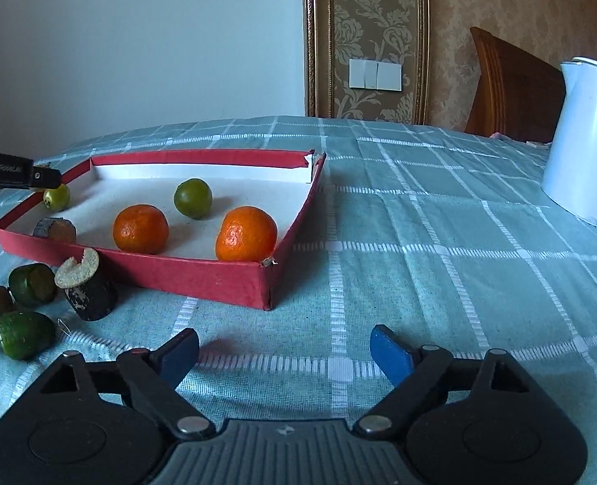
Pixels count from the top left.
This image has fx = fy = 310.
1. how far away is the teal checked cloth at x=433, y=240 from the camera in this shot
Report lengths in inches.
~9.6 inches.
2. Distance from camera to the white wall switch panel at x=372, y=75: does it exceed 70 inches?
No.
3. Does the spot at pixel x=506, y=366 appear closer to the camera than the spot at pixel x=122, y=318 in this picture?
Yes.
